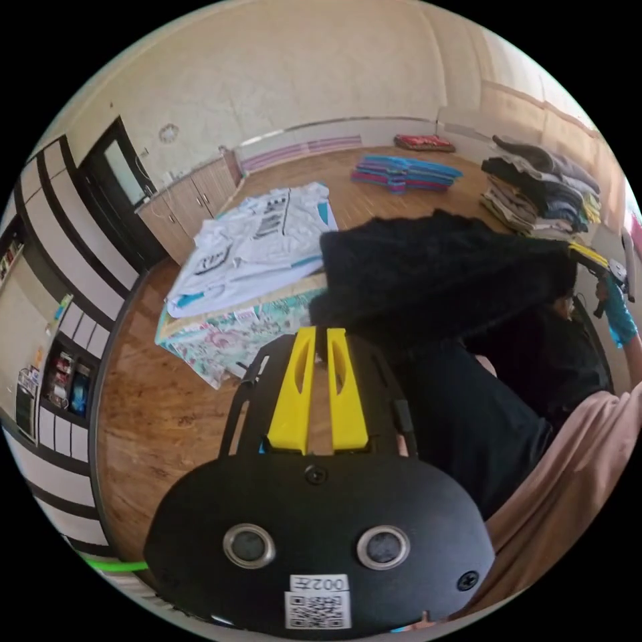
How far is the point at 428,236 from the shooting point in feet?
1.101

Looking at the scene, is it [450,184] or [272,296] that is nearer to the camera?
[272,296]

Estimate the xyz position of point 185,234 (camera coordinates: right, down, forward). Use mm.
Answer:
(-1466, -969, 1546)

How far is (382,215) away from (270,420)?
61.3 centimetres

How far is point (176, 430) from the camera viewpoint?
792 millimetres

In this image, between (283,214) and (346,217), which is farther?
(283,214)

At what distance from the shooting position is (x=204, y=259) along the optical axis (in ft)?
1.820

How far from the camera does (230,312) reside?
41.0 cm

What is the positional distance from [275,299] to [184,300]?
11.79 inches

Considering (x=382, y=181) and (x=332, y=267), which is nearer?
(x=332, y=267)

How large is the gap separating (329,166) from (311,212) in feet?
2.759

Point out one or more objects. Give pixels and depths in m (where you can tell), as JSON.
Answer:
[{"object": "black long sleeve", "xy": [435, 281]}, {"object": "bed", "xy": [221, 331], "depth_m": 0.440}, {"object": "wooden floor", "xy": [154, 428]}, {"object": "white printed shirt", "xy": [257, 244], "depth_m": 0.519}]

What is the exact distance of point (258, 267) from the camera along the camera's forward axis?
1.422 ft

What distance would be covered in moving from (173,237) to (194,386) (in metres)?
1.674

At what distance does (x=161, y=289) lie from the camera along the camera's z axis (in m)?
1.697

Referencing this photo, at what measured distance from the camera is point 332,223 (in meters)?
0.518

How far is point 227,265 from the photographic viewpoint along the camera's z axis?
19.20 inches

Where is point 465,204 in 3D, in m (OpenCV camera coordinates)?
(0.545, -0.466, 0.517)
